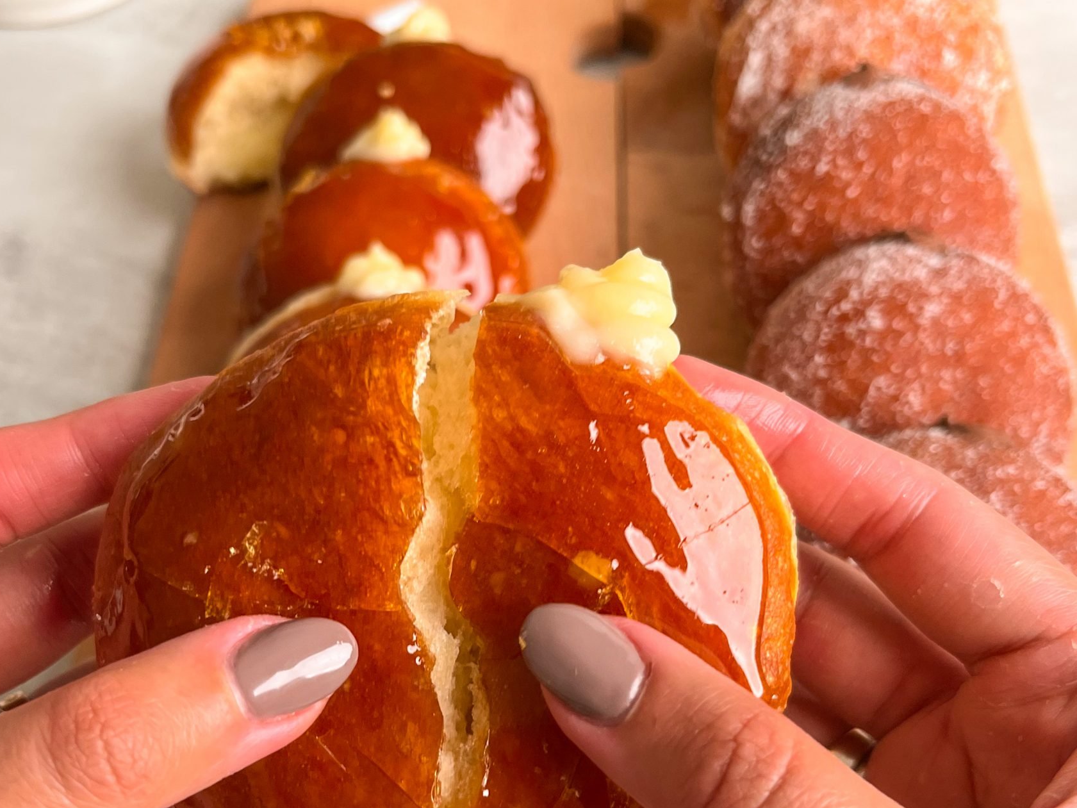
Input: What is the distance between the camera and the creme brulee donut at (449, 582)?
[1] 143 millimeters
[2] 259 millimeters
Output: 2
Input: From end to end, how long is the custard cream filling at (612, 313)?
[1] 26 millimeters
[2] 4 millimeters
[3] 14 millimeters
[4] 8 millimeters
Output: 1
